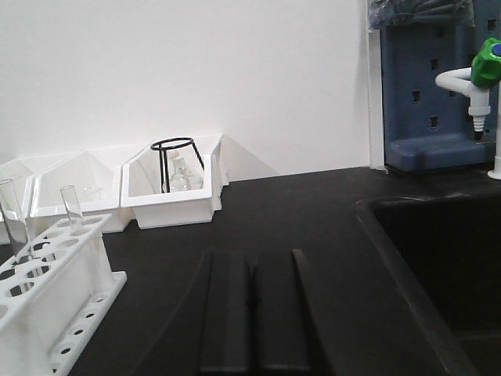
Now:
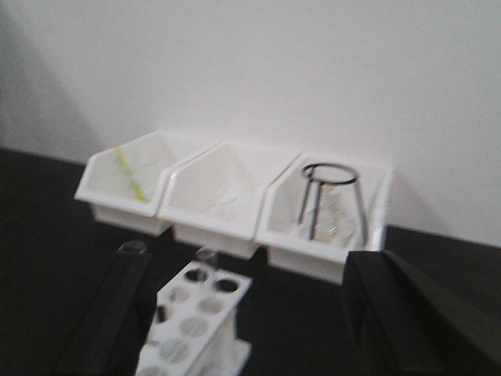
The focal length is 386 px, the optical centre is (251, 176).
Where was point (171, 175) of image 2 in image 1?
[35, 180]
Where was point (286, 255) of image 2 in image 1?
[150, 213]
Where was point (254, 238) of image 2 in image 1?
[119, 207]
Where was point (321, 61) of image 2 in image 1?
[145, 64]
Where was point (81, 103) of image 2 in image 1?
out of view
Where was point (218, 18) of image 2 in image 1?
[49, 45]
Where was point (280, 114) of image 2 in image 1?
[126, 115]
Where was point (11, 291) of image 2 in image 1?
out of view
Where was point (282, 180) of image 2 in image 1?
[134, 159]
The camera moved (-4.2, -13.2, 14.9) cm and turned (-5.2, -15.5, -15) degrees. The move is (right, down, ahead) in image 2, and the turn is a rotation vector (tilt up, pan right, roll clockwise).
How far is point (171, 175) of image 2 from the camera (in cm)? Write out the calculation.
In image 1: (35, 180)
Lens distortion: small
With the camera's turn undone = (35, 180) rotated by (5.2, 15.5, 15) degrees = (164, 108)
Disparity in y = 108 - 175 = -67 px
Pixels from centre = 108 - 176 = -68 px
Depth = (focal length × move down - pixels from centre × move ahead) / disparity = (386 × (-13.2) - (-68) × 14.9) / (-67) = (-5095.2 - (-1013.2)) / (-67) = -4082 / (-67) = 60.9 cm
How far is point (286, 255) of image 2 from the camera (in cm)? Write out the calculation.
In image 1: (150, 213)
Lens distortion: small
With the camera's turn undone = (150, 213) rotated by (5.2, 15.5, 15) degrees = (254, 164)
Disparity in y = 164 - 255 = -91 px
Pixels from centre = 164 - 176 = -12 px
Depth = (focal length × move down - pixels from centre × move ahead) / disparity = (386 × (-13.2) - (-12) × 14.9) / (-91) = (-5095.2 - (-178.8)) / (-91) = -4916.4 / (-91) = 54.0 cm
